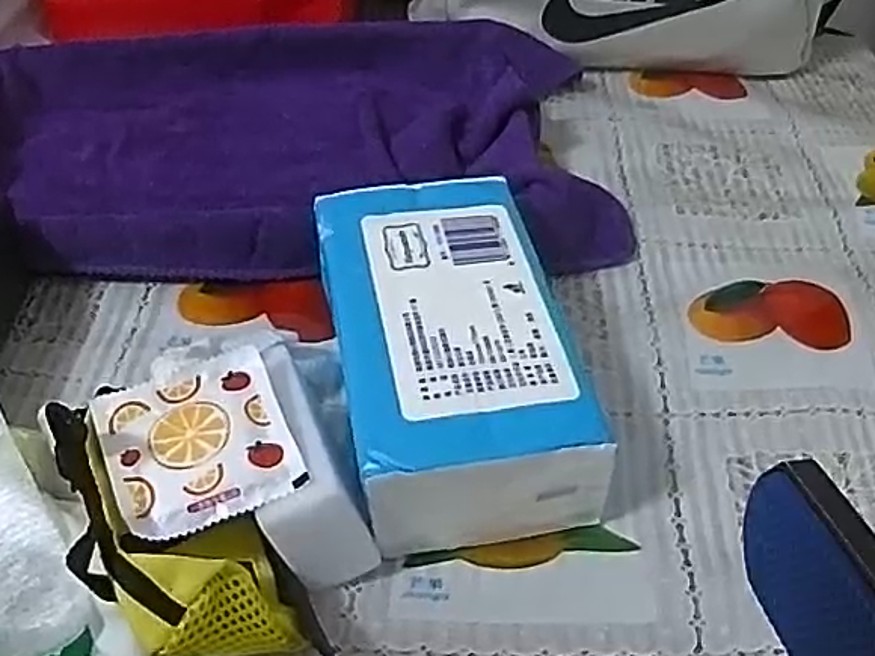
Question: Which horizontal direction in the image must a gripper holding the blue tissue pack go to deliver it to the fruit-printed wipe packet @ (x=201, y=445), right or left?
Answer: Left.

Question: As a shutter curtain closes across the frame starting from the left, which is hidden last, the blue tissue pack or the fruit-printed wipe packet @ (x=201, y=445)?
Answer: The blue tissue pack.

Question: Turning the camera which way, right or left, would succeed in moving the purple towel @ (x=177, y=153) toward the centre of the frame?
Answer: Left.

